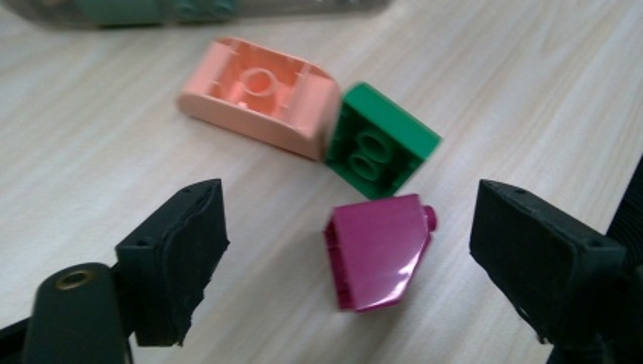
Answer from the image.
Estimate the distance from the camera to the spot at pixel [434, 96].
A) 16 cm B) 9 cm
A
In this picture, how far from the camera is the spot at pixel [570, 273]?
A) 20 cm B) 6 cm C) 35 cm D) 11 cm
B
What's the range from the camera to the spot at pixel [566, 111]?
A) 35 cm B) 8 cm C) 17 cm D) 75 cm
C
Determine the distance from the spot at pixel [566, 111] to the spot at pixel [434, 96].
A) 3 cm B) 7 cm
B
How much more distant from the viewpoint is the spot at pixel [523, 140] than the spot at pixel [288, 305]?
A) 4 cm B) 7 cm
A
